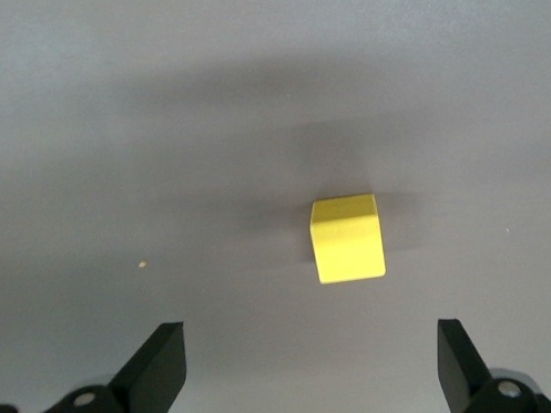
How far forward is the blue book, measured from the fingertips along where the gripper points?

The camera can't see the blue book from here.

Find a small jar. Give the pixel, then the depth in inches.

I can't see the small jar here.

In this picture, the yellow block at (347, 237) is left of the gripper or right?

Right.

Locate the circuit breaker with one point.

This photo doesn't show any circuit breaker.

